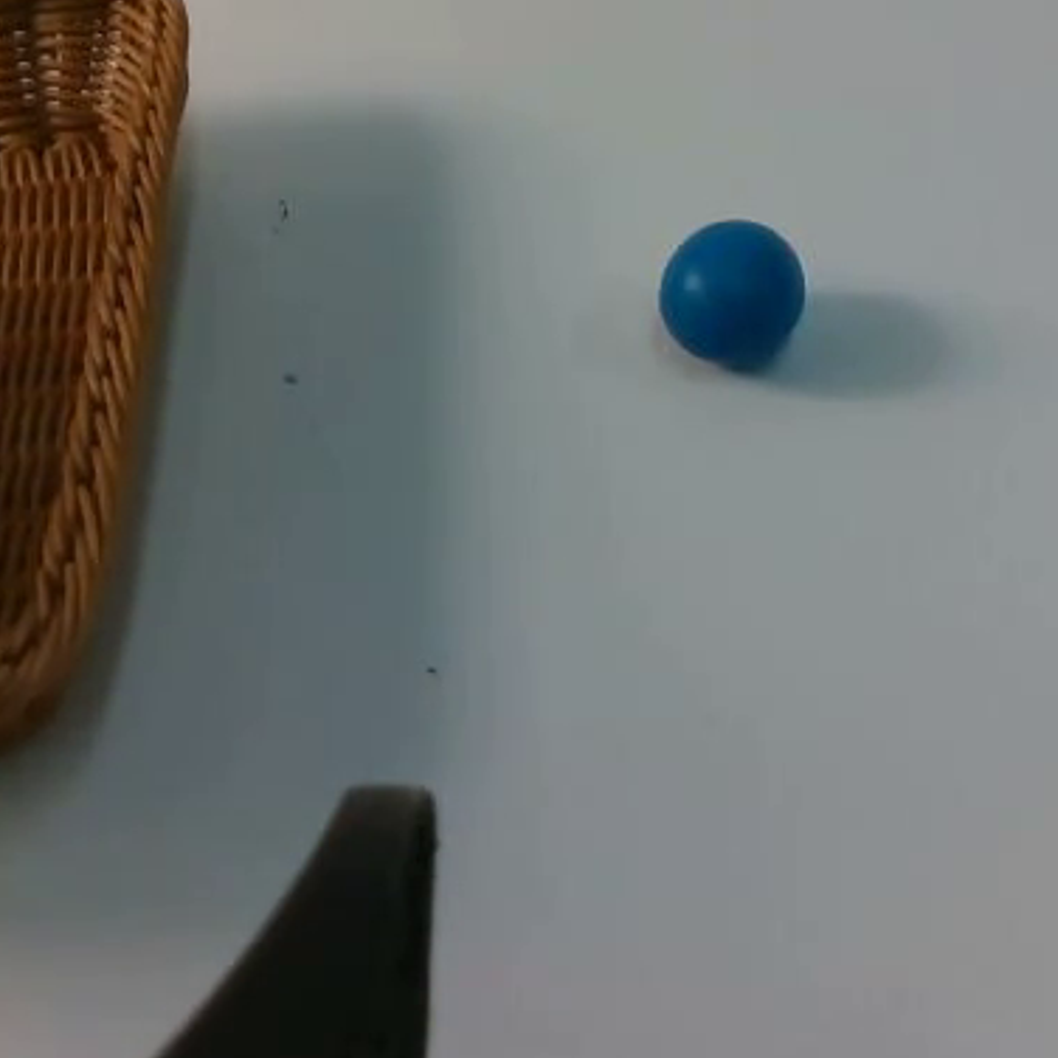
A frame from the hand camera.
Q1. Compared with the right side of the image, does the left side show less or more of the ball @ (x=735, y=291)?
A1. less

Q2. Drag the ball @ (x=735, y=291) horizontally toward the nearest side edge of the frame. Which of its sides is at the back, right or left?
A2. left

